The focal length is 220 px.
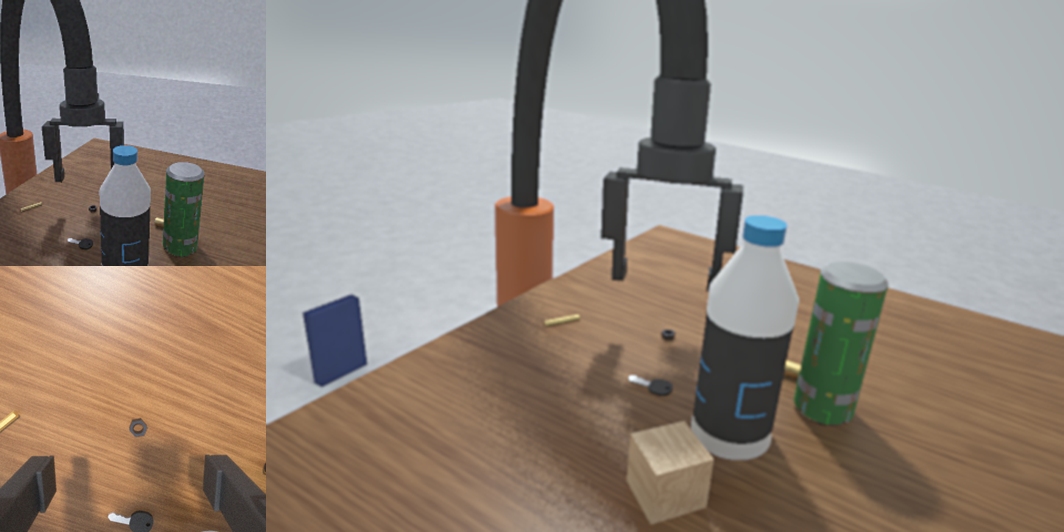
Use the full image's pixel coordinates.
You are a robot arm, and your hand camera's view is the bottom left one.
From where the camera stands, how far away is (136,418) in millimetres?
181

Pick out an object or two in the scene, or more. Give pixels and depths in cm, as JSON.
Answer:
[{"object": "nut", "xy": [137, 432], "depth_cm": 18.1}, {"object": "key", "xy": [135, 521], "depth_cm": 19.8}]

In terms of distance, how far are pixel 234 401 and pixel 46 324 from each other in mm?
160

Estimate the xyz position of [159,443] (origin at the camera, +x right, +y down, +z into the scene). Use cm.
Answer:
(2.2, 3.7, 18.7)

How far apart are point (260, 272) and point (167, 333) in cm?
8.0

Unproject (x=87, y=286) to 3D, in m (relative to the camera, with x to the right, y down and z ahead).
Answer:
(-0.033, -0.082, 0.159)

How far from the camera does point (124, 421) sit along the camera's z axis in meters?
0.18

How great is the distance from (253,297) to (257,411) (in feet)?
0.30

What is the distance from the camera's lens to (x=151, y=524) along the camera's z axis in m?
0.20

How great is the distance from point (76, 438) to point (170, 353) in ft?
0.34

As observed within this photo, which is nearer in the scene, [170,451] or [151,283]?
[151,283]

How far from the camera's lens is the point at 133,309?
0.16 meters

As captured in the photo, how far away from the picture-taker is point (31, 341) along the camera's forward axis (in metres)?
0.17

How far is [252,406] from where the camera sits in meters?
0.18

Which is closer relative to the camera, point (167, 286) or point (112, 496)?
point (167, 286)

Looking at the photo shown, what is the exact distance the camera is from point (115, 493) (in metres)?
0.20

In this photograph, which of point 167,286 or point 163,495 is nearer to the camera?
point 167,286

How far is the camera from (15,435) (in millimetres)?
181
